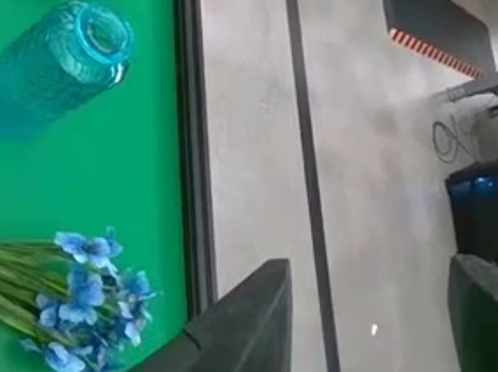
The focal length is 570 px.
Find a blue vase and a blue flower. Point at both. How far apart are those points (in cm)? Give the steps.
Blue vase: pixel (63, 63), depth ≈ 31.3 cm
Blue flower: pixel (91, 250), depth ≈ 36.6 cm
Gap in the image plane ≈ 11.0 cm
Depth gap = 36.6 − 31.3 = 5.3 cm
Straight-line distance = √(gap in the image plane² + depth gap²) = √(11.0² + 5.3²) = 12.2 cm
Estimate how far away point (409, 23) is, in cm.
293.3
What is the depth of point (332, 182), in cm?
214.8
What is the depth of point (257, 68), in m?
1.95
